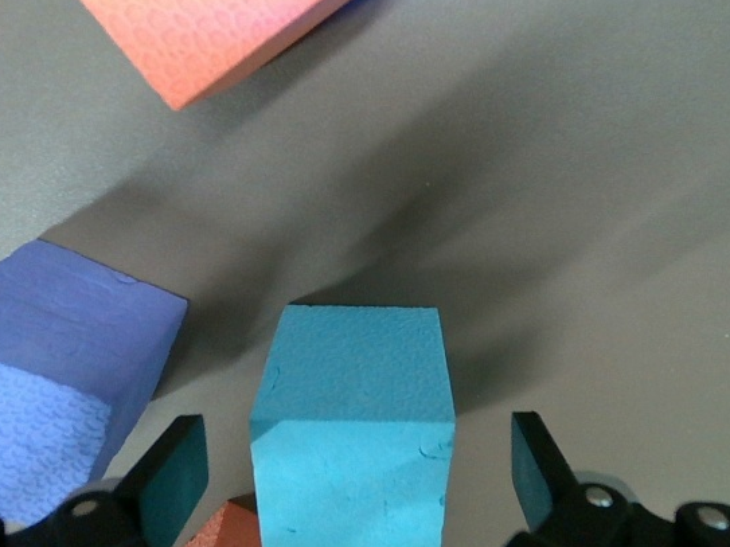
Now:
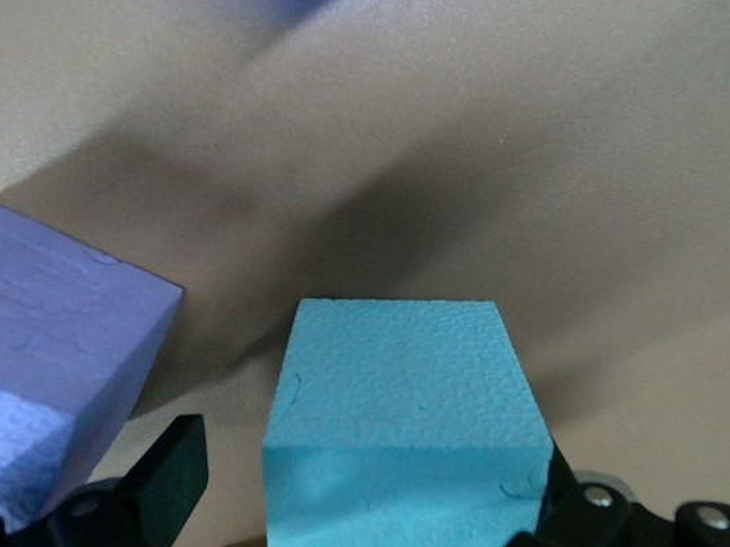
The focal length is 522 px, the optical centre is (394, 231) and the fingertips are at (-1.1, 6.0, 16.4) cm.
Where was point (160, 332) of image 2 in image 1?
[172, 335]
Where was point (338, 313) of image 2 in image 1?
[312, 318]
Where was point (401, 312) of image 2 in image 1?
[362, 317]
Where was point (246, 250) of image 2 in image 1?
[236, 270]
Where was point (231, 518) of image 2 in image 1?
[236, 473]
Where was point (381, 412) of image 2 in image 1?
[336, 396]
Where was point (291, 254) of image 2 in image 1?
[274, 272]
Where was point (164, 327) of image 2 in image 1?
[175, 330]
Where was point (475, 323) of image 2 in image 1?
[418, 326]
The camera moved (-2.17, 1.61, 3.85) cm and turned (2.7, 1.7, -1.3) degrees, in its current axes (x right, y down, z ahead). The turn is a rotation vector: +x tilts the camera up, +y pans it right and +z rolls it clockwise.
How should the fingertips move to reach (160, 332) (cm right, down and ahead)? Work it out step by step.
In image 1: (172, 335)
Lens distortion: small
Corrected for the turn = (172, 335) rotated by (-2.7, -1.7, 1.3) degrees = (148, 357)
Parallax in y = 357 − 332 = 25 px
Pixels from centre = 357 − 231 = 126 px
Depth = (focal length × move down − pixels from centre × move ahead) / parallax = (522 × 1.61 − 126 × 3.85) / 25 = (840.42 − 485.1) / 25 = 355.32 / 25 = 14.2 cm
Right of the camera = (x − centre x) × depth / focal length = (160 − 394) × 14.2 / 522 = -6.4 cm
Down from the camera = (y − centre y) × depth / focal length = (332 − 231) × 14.2 / 522 = 2.7 cm
From the fingertips = (right, down, depth) − fingertips = (-6.4, 2.7, 14.2) − (-1.1, 6.0, 16.4) = (-5.3, -3.3, -2.2) cm
Between the fingers? no
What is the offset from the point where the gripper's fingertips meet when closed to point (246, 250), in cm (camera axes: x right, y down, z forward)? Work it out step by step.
In image 1: (236, 270)
Lens distortion: small
Corrected for the turn = (236, 270) rotated by (-2.7, -1.7, 1.3) degrees = (217, 292)
Parallax in y = 292 − 250 = 42 px
Pixels from centre = 292 − 231 = 61 px
Depth = (focal length × move down − pixels from centre × move ahead) / parallax = (522 × 1.61 − 61 × 3.85) / 42 = (840.42 − 234.85) / 42 = 605.57 / 42 = 14.4 cm
Right of the camera = (x − centre x) × depth / focal length = (246 − 394) × 14.4 / 522 = -4.1 cm
Down from the camera = (y − centre y) × depth / focal length = (250 − 231) × 14.4 / 522 = 0.5 cm
From the fingertips = (right, down, depth) − fingertips = (-4.1, 0.5, 14.4) − (-1.1, 6.0, 16.4) = (-3.0, -5.5, -2.0) cm
Between the fingers? no
